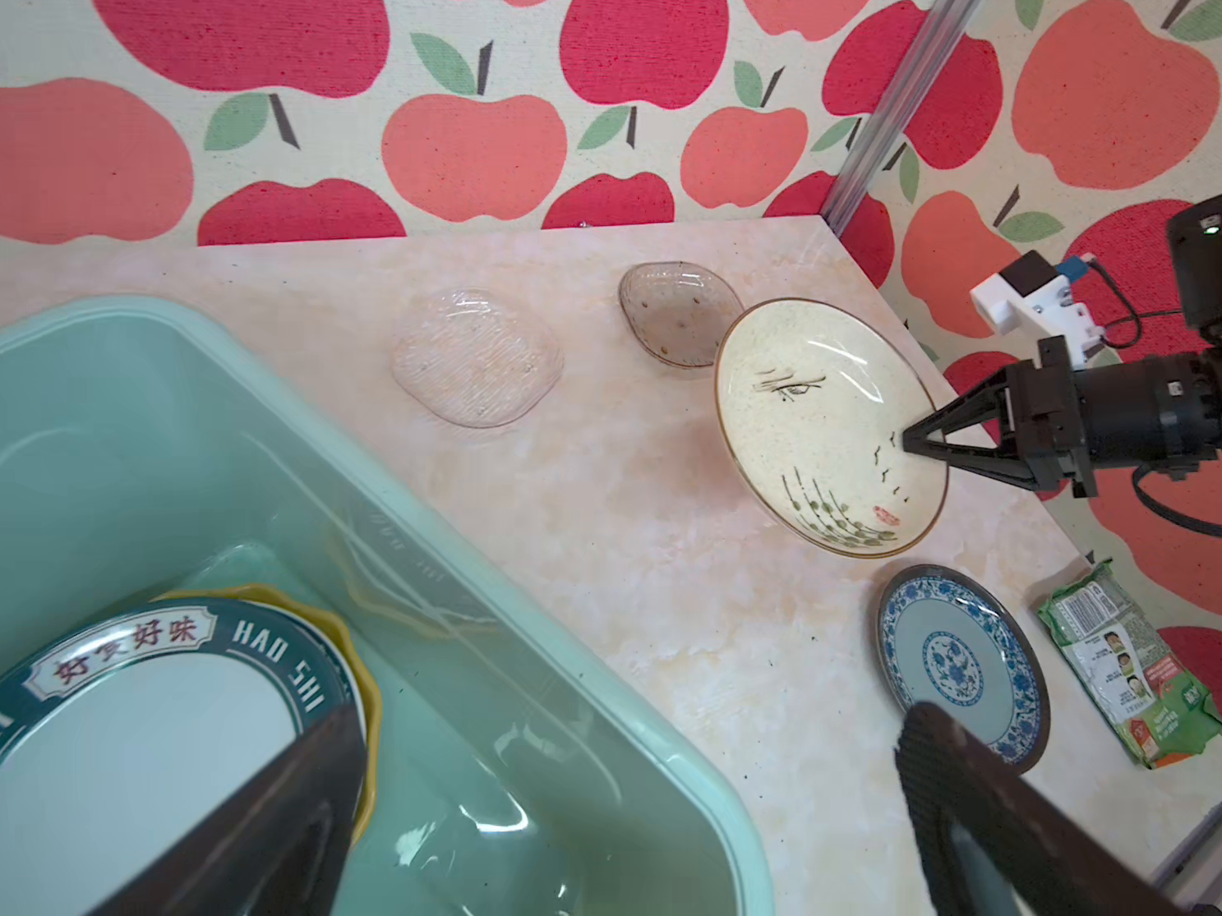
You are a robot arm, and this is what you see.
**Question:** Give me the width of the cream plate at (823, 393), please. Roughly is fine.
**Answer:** around 18 cm

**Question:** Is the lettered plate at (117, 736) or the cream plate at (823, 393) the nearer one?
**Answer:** the lettered plate

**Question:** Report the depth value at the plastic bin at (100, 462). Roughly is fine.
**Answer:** around 27 cm

